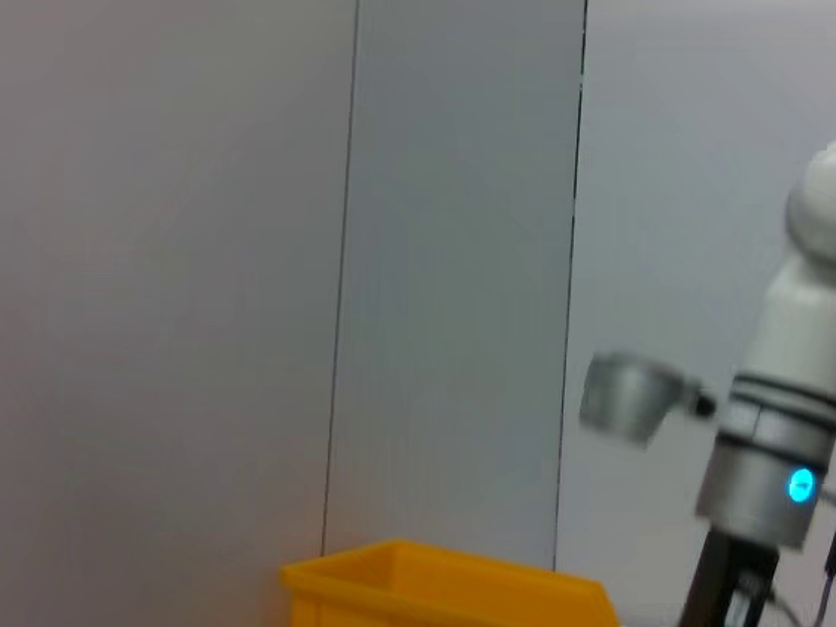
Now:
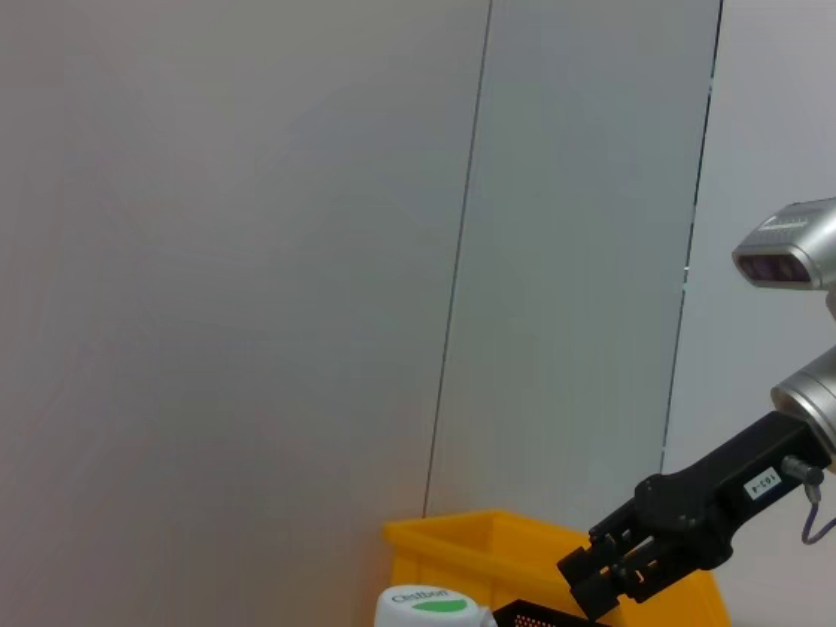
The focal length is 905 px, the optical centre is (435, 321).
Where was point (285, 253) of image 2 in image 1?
[158, 306]
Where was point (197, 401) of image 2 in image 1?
[72, 465]
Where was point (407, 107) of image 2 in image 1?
[277, 150]
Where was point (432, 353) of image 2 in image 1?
[320, 391]
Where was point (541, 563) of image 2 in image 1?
[442, 590]
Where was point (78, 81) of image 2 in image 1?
out of view
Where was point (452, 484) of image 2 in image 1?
[349, 519]
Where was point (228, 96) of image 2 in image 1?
[86, 152]
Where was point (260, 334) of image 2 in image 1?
[136, 390]
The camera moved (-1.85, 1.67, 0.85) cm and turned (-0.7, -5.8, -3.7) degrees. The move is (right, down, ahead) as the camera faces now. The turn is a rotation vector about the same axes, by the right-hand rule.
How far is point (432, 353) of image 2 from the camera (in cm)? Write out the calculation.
In image 1: (320, 391)
Lens distortion: small
Without the rotation = (320, 391) rotated by (0.7, 5.8, 3.7) degrees = (408, 375)
Shift in x = 408 - 432 = -24 px
Pixels from centre = 408 - 435 = -27 px
Depth = (focal length × move right - pixels from centre × move ahead) / shift = (905 × (-1.85) - (-27) × 0.85) / (-24) = (-1674.25 - (-22.95)) / (-24) = -1651.3 / (-24) = 68.8 cm
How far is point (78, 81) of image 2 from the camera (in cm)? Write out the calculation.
In image 1: out of view, so can't triangulate
Estimated depth ≈ 45.0 cm
